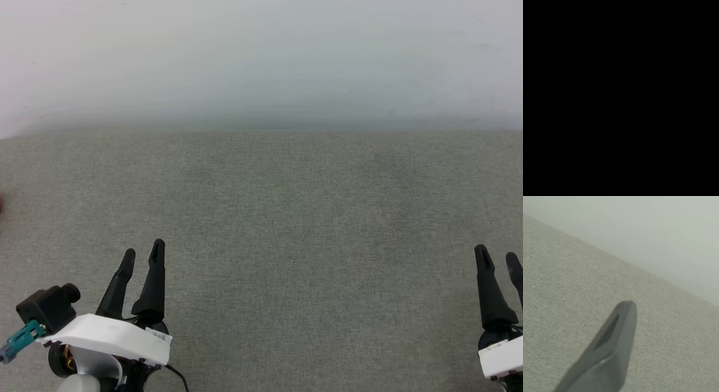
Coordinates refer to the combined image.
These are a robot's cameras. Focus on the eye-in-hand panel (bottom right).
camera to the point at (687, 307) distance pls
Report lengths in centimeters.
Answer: 44.3 centimeters from the camera.
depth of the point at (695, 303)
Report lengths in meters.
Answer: It's 0.467 meters away.
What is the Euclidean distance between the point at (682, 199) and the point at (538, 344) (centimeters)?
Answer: Around 43.7 centimeters.
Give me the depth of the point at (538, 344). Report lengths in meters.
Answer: It's about 0.271 meters away.
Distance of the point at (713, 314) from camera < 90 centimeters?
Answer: yes
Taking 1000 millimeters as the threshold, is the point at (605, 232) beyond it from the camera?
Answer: no
